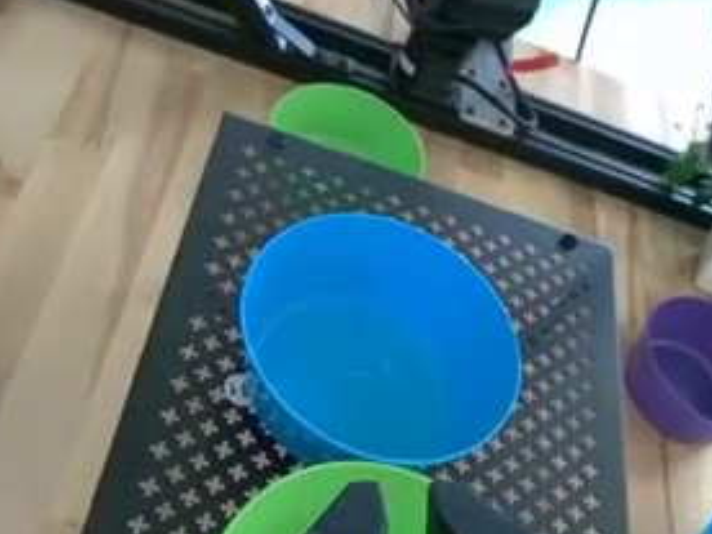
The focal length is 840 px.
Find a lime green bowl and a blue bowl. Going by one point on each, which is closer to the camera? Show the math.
Lime green bowl: at (328, 114), depth ≈ 65.4 cm
Blue bowl: at (375, 316), depth ≈ 37.9 cm
Compare the depths: 37.9 < 65.4
Answer: blue bowl
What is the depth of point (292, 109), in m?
0.639
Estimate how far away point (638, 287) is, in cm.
70.7
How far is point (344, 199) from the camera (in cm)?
43.0
